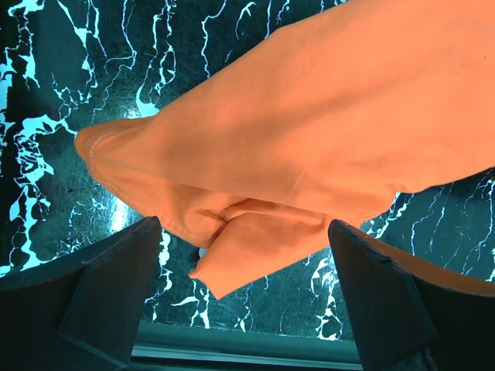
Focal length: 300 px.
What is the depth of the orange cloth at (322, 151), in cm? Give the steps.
Real size ≈ 14.2 cm
Endpoints: (267, 38), (359, 225)
Size in pixels = √((359 - 267)² + (225 - 38)²) = 208 px
Distance = focal length × real size / size in pixels = 300 × 14.2 / 208 = 20.5 cm
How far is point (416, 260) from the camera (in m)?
0.093
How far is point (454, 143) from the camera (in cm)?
21.8
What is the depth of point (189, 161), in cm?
19.0
